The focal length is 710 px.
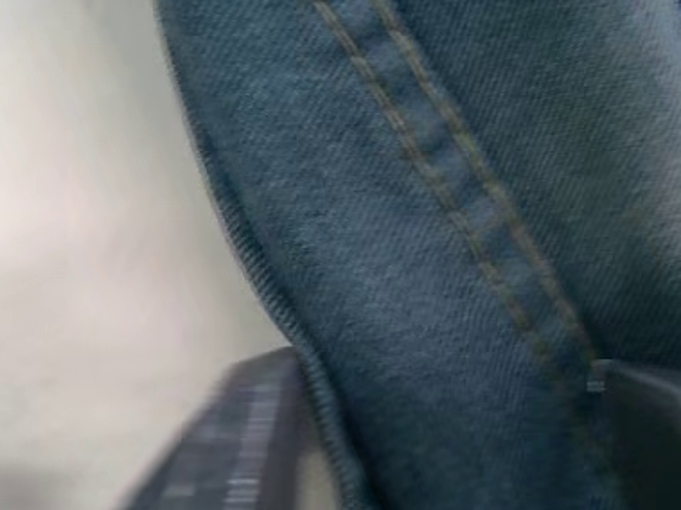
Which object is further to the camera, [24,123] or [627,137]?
[24,123]

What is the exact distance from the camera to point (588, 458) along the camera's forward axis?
0.309 ft

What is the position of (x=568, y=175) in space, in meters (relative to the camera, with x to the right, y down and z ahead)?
(0.031, -0.011, 0.094)

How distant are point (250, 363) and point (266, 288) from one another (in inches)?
0.56

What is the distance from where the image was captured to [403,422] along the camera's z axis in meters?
0.094

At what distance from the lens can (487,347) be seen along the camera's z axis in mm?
95

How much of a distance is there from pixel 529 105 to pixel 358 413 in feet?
0.157

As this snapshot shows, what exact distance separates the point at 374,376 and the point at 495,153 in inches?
1.38

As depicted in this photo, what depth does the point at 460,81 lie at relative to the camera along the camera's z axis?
9.8 cm

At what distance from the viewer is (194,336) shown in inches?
4.37

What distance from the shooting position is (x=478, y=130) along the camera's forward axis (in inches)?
3.86

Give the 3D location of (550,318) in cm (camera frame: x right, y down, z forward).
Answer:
(3.0, 0.9, 9.7)

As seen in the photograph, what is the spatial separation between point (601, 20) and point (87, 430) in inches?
3.66

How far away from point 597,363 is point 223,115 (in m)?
0.062

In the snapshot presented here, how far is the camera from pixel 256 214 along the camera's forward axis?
10.0cm

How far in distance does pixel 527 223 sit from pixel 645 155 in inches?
0.71

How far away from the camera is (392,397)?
94 mm

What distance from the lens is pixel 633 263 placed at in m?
0.092

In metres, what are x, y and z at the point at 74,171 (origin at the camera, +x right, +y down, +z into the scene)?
(-0.041, -0.013, 0.114)
